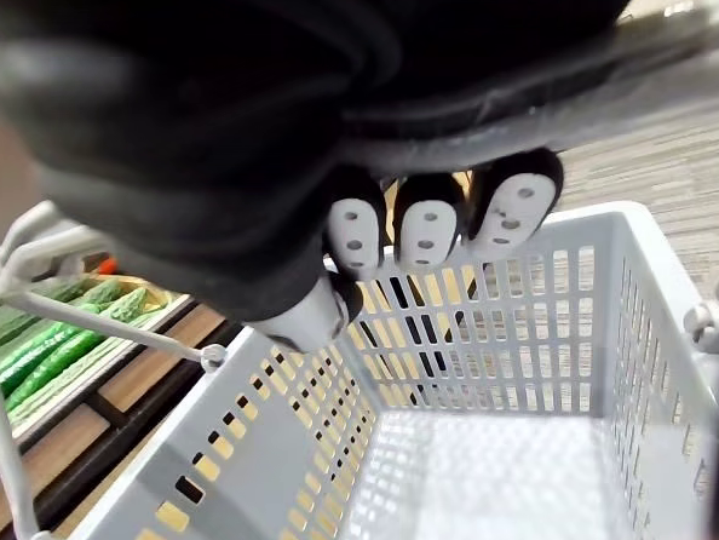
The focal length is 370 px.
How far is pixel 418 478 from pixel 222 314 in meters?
0.302

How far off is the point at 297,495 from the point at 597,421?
9.58 inches

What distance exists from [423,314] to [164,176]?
0.870ft

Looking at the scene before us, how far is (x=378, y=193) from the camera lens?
0.263 ft

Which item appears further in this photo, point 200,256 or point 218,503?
point 218,503

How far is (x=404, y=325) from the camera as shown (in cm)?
30.9

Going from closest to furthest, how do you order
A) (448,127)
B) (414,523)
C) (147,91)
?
(147,91), (448,127), (414,523)

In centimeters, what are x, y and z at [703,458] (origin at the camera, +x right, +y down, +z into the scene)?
(10.0, 5.5, 10.5)

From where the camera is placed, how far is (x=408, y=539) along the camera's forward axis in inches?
11.06

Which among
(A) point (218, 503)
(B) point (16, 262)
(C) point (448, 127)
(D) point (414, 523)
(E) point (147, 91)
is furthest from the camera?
(D) point (414, 523)

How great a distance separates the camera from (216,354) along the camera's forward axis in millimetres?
234

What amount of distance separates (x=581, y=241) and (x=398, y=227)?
0.187 m

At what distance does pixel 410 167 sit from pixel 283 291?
3.6 centimetres

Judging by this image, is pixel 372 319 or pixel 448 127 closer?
pixel 448 127

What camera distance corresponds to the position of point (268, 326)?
3.44 inches

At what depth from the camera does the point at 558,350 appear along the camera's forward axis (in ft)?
0.936

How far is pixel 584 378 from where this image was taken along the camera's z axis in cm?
28.9

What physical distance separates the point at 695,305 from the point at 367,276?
10.7cm

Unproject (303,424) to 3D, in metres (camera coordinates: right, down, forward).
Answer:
(-0.044, 0.122, 0.283)

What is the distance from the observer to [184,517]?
189 mm

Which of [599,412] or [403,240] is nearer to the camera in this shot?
[403,240]

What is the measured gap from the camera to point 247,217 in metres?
0.057

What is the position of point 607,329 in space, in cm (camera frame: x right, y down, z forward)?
(17.0, 4.1, 25.4)
